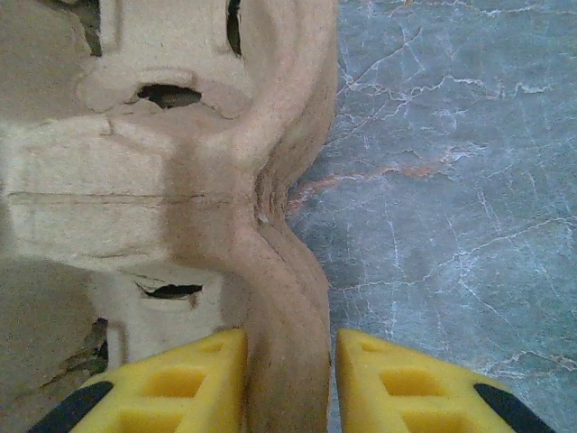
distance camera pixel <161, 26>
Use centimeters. Approx. 11.1 centimeters
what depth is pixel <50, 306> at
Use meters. Approx. 0.106 meters
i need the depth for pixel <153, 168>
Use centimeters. Approx. 7.5 centimeters
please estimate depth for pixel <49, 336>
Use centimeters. Approx. 10.6 centimeters
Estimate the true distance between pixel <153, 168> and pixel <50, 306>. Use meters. Approx. 0.066 meters
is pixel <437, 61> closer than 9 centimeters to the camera No
